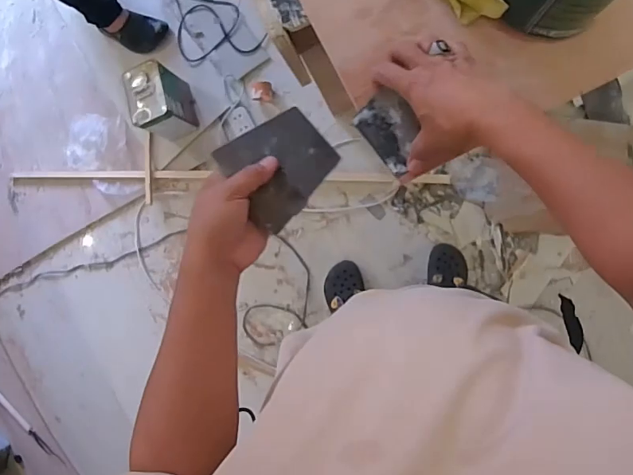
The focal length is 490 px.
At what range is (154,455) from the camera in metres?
0.367

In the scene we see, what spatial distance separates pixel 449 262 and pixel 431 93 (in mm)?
895

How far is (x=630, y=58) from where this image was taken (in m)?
0.484

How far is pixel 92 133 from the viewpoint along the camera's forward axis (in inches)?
53.71

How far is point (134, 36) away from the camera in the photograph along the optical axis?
134.9cm

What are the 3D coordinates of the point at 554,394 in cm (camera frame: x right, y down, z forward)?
(14.4, 10.0, 26.8)

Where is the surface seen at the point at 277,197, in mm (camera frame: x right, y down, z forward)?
(-38, -38, 478)

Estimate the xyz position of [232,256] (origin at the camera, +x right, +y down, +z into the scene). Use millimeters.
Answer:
(-80, 19, 458)

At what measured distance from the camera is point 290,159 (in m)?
0.478

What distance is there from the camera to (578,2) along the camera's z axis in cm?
38.8

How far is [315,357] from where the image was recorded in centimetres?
35.6

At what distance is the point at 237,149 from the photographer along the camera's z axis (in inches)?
19.06

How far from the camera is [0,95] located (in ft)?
4.730
